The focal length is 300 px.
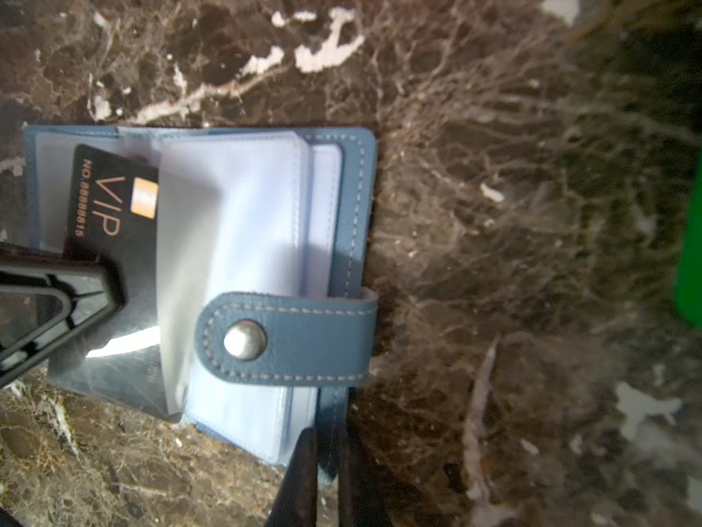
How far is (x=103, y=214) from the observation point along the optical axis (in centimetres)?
9.7

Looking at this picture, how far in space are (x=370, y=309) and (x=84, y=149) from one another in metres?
0.109

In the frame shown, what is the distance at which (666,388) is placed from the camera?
0.073m

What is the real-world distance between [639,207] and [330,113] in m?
0.079

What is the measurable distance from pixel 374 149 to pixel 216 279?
6.2cm

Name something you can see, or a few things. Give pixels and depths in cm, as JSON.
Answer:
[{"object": "black VIP card", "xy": [108, 214], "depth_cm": 9.6}, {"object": "card holder", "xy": [254, 229], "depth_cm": 8.6}]

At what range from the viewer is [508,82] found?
0.254ft

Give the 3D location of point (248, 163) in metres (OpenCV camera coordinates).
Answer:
(-0.030, -0.028, 0.086)

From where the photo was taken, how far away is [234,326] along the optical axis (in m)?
0.066

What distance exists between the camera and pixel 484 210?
81mm

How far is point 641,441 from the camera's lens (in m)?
0.075

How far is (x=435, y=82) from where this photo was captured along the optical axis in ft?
0.268

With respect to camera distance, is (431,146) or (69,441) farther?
(69,441)

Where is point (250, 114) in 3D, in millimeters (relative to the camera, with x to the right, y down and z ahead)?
(-34, -46, 97)

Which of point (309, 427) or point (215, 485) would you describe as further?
point (215, 485)

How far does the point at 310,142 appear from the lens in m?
0.084

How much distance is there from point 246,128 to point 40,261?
0.259ft

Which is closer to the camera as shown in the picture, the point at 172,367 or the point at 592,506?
the point at 592,506
